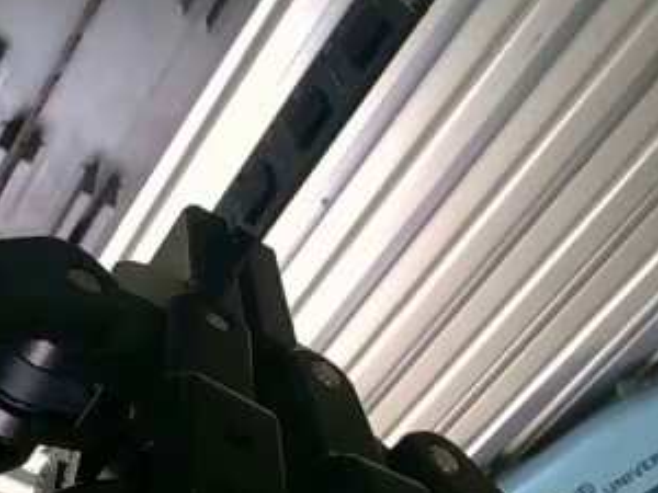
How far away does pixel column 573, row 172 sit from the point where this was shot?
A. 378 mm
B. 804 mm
A
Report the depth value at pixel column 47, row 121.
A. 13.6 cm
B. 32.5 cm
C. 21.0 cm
B
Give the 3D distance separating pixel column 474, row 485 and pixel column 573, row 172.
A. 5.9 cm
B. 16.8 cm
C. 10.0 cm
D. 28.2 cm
D
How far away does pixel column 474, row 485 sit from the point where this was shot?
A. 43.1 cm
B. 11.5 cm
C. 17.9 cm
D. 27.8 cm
B
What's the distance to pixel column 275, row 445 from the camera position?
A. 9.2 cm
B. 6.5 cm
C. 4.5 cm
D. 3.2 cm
A
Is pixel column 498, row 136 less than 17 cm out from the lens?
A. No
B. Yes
A
